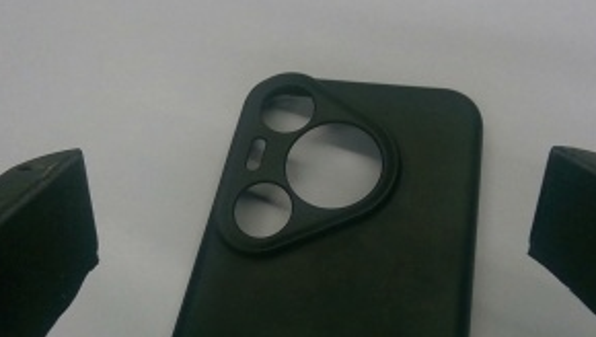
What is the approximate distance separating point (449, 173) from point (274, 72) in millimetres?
75

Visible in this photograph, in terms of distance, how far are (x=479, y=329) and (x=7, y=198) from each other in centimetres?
11.0

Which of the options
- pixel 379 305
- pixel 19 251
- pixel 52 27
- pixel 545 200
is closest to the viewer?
pixel 19 251

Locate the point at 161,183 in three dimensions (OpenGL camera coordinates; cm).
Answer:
(-4.7, -0.5, -15.3)

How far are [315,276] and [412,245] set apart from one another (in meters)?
0.027

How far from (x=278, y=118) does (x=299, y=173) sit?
0.020 m

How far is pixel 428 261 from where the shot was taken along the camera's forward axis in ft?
0.383

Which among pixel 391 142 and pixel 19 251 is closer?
pixel 19 251

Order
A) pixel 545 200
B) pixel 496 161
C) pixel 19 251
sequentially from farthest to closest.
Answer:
pixel 496 161 → pixel 545 200 → pixel 19 251

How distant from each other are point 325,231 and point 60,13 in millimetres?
171

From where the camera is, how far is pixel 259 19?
0.180 metres

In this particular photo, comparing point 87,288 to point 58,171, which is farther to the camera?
point 87,288

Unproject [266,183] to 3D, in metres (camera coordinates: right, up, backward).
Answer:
(-0.010, -0.005, -0.138)

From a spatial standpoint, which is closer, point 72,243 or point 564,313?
point 72,243

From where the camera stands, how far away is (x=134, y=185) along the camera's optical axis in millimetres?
155

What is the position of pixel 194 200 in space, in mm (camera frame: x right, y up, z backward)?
(-35, -11, -148)

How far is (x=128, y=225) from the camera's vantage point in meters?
0.148

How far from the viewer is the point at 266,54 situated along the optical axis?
0.562 feet

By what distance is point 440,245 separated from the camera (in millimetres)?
118

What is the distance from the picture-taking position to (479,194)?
127 millimetres

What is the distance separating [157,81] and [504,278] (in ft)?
0.457

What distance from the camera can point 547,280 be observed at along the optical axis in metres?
0.119

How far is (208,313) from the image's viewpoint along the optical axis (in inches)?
4.76
